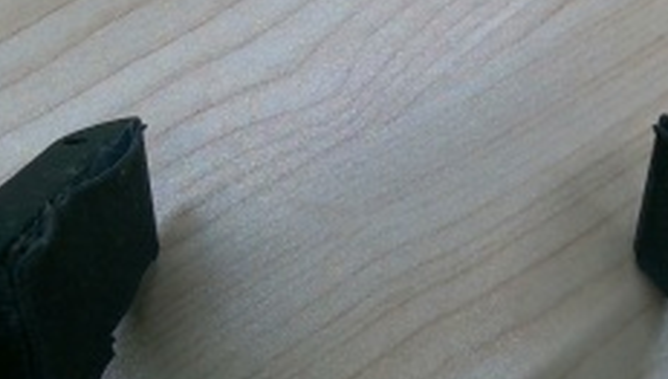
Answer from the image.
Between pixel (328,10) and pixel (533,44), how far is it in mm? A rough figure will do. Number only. 39
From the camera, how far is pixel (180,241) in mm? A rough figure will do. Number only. 103
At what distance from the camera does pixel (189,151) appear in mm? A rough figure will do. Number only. 108
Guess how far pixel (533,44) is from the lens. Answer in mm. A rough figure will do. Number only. 115
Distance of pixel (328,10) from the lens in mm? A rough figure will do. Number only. 119
